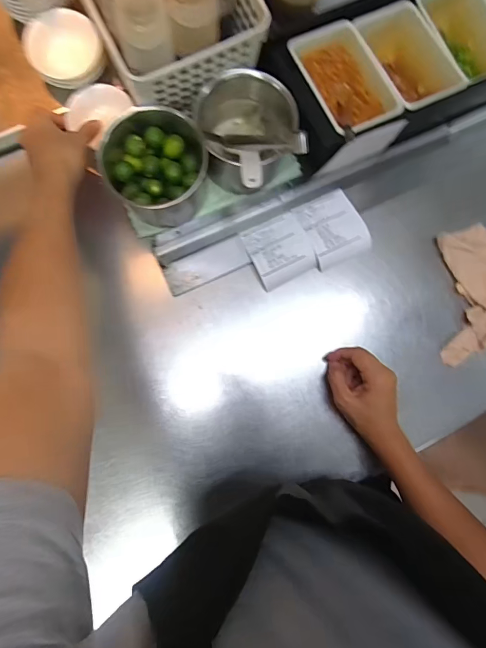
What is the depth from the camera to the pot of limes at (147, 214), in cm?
44.6
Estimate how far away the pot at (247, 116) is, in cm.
43.1
